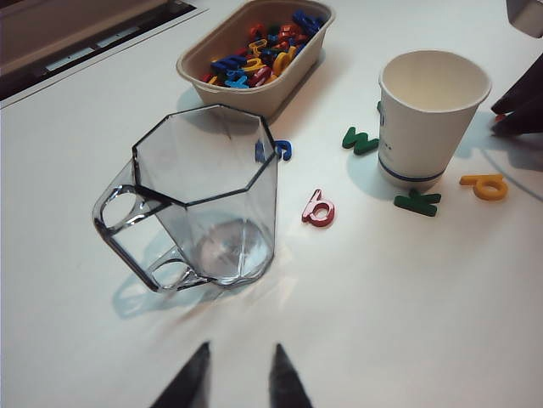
**Is the cup @ 434,89 more than 1 inch wide, edge to edge?**
yes

**Could you estimate how far the cup @ 434,89 is from the camera?**
11.8 inches

